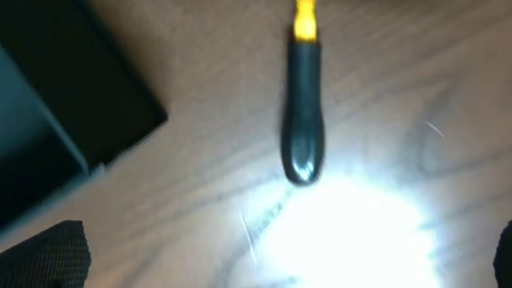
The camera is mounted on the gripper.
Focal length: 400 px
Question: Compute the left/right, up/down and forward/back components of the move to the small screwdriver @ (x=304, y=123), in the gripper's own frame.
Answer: Right: 1.5 centimetres, then down: 2.1 centimetres, then forward: 11.3 centimetres.

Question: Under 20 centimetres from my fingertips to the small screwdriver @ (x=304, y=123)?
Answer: Yes.

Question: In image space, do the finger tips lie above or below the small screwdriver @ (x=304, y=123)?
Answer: Below.

